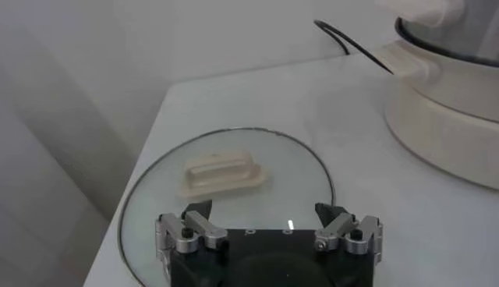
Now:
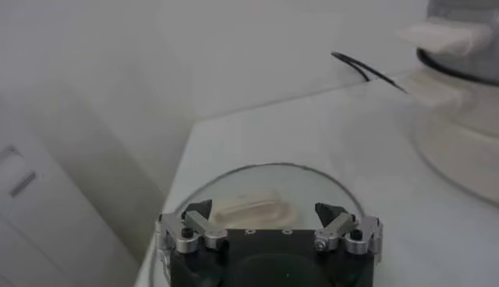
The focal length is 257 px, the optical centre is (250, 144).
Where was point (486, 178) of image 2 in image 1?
[440, 148]
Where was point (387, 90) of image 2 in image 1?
[364, 65]
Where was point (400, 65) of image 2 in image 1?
[379, 41]
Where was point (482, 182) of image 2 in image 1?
[437, 153]
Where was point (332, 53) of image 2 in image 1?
[315, 21]
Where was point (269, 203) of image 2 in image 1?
[240, 163]
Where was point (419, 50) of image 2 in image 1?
[398, 20]
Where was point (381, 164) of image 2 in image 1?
[351, 134]
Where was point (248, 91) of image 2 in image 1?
[227, 55]
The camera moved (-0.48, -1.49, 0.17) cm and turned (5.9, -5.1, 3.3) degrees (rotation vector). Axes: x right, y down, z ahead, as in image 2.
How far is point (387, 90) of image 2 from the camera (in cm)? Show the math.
Same point in image 1: (364, 65)
Lens distortion: small
Corrected for the turn = (364, 65) rotated by (-5.9, 5.1, -3.3) degrees = (385, 83)
Disparity in y = 83 - 90 = -7 px, too small to triangulate
Depth by eye ≈ 54.7 cm
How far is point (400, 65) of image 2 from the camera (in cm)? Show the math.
Same point in image 1: (379, 41)
Lens distortion: small
Corrected for the turn = (379, 41) rotated by (-5.9, 5.1, -3.3) degrees = (398, 59)
Disparity in y = 59 - 65 = -6 px, too small to triangulate
Depth by eye ≈ 60.9 cm
